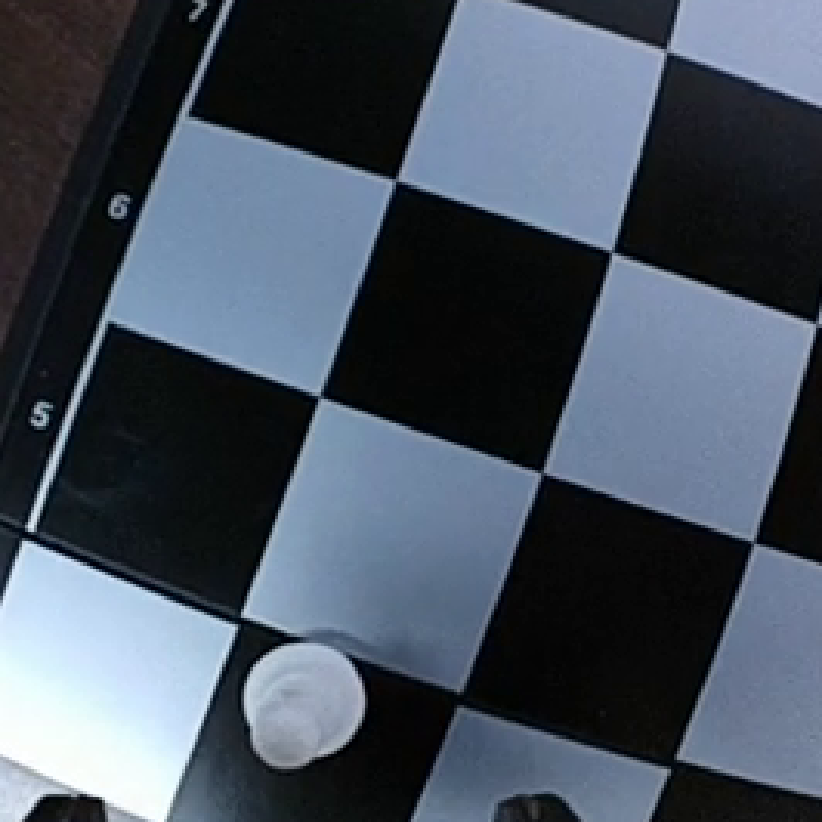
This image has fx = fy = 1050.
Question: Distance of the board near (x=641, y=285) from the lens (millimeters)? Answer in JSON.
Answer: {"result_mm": 138}

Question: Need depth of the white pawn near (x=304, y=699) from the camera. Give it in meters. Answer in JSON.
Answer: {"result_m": 0.13}

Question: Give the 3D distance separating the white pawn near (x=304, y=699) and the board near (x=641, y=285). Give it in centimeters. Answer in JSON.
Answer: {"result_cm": 7}

